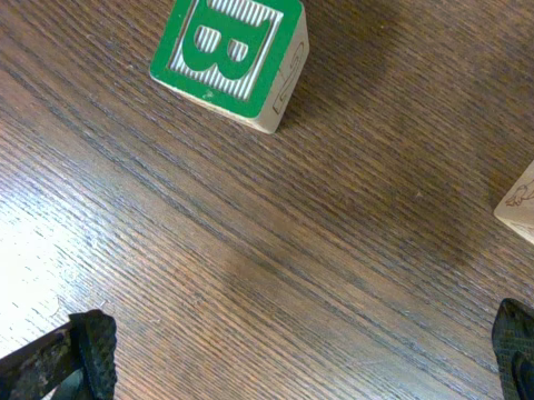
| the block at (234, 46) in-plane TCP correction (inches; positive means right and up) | -1, +3 |
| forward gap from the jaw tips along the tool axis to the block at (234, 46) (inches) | 1 |
